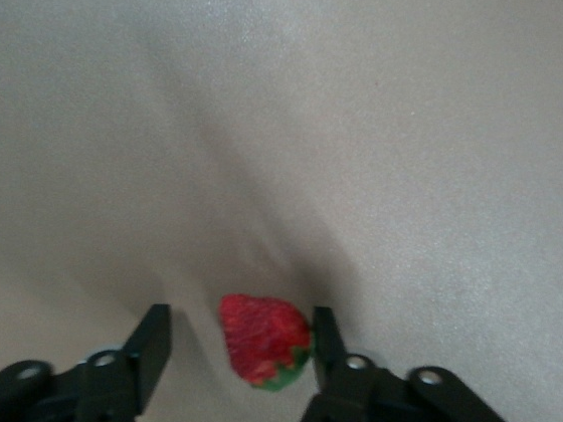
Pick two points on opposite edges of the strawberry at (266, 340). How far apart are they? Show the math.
Real size ≈ 3.2 cm
Edges: (266, 297), (266, 389)
Size in pixels = 389 - 297 = 92 px
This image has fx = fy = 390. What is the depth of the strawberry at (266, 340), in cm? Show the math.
Distance from the camera = focal length · real size / size in pixels = 390 · 3.2 / 92 = 13.6 cm
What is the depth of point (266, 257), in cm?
15.4
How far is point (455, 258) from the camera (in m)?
0.148
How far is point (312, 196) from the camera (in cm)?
15.0
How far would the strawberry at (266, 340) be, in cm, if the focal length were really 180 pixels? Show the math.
Distance from the camera = focal length · real size / size in pixels = 180 · 3.2 / 92 = 6.3 cm
